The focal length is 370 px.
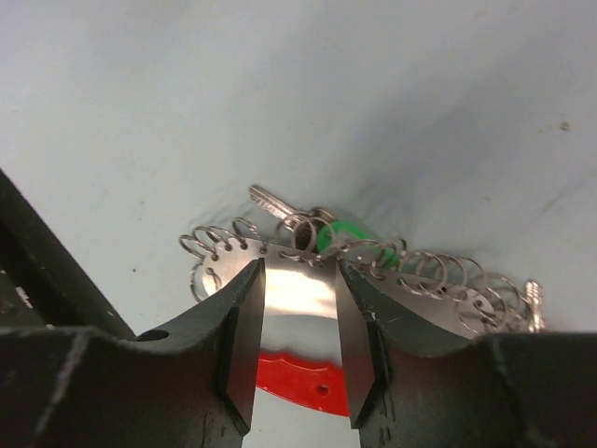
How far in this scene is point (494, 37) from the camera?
0.547 ft

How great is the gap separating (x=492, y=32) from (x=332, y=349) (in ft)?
0.58

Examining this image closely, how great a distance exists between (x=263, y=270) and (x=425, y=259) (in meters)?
0.09

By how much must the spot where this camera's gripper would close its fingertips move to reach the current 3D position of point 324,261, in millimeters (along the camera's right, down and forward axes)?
(12, 1, 35)

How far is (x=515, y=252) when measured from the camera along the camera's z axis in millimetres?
179

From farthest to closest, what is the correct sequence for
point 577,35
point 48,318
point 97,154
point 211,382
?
point 48,318, point 97,154, point 577,35, point 211,382

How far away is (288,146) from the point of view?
188 millimetres

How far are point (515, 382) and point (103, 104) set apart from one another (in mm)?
226

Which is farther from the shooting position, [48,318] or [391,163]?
[48,318]

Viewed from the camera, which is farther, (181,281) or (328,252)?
(181,281)

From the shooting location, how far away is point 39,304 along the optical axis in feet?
0.74

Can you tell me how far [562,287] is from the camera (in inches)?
7.00

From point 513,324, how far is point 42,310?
272 millimetres

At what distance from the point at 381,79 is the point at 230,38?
3.09 inches

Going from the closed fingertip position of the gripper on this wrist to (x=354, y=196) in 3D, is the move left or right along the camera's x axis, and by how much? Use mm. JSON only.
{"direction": "right", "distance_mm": 27}

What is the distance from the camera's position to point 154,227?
205 millimetres

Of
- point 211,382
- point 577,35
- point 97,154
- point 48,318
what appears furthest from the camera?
point 48,318

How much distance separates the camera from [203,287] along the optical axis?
0.20 metres

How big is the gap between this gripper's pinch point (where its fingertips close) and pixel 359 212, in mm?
54

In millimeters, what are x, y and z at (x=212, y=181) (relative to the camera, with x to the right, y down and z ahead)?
(-49, -24, 196)

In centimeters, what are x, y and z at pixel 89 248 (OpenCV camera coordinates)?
(-12.6, 1.3, 21.4)

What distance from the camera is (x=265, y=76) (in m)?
0.18

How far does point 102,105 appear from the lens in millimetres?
199

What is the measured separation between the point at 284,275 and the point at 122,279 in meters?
0.10

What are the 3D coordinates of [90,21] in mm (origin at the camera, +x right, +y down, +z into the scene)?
(-113, -109, 193)

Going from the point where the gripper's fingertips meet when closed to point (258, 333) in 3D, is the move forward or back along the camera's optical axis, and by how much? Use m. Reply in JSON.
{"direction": "back", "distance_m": 0.022}

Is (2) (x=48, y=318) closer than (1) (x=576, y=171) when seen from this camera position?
No
